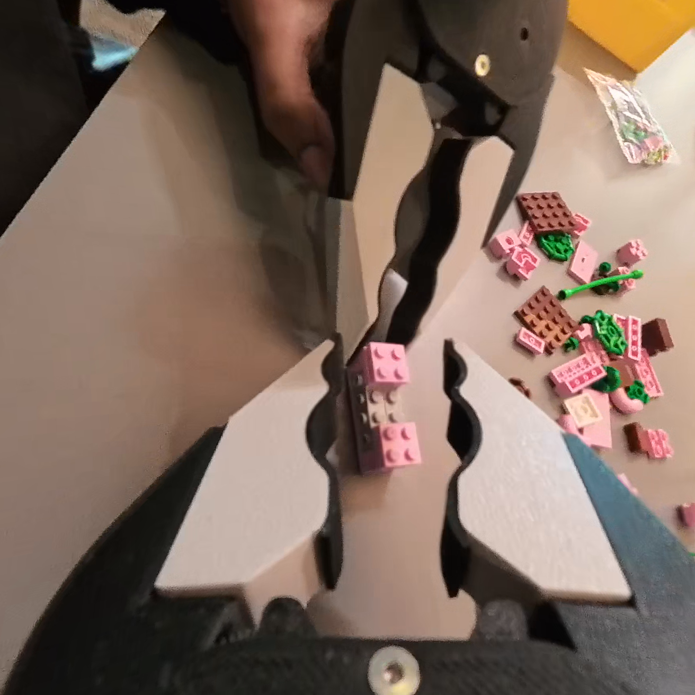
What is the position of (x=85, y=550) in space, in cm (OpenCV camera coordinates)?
(-7.7, 6.2, 13.5)

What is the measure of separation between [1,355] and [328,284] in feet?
0.35

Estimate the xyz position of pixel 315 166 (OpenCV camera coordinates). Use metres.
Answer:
(-0.010, -0.069, 0.174)

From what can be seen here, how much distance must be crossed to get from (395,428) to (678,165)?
1.349 ft

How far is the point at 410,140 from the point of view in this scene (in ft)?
0.48

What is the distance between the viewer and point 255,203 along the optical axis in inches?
8.15

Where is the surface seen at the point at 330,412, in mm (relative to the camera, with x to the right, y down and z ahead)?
(-3, 16, 105)

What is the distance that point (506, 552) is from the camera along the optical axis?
0.205ft

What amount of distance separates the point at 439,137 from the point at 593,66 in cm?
32.9

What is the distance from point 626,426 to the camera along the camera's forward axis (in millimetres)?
222

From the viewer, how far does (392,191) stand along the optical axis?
14.9cm

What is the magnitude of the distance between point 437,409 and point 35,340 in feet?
0.50

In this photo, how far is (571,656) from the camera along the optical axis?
4.6 centimetres

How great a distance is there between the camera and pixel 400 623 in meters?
0.15

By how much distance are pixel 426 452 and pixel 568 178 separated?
0.24m

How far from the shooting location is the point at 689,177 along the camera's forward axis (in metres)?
0.38

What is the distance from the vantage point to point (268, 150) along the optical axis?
22.3 cm
